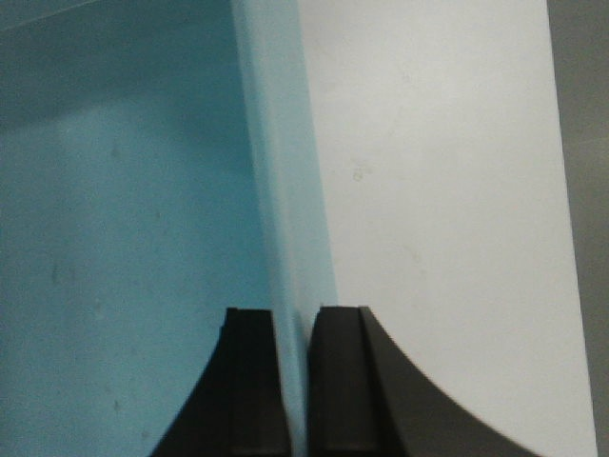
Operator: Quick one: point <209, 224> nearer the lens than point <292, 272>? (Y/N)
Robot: N
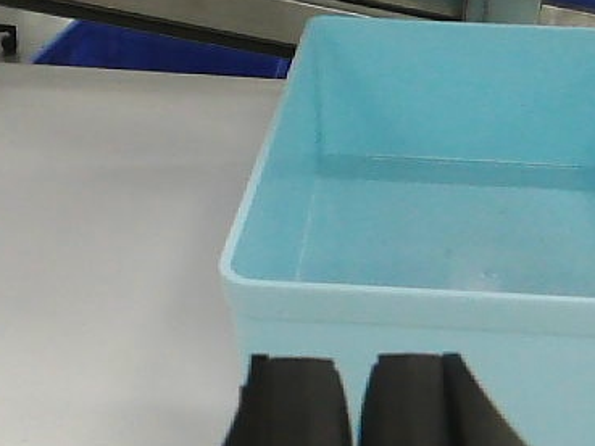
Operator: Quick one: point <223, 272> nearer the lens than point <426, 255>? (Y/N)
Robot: Y
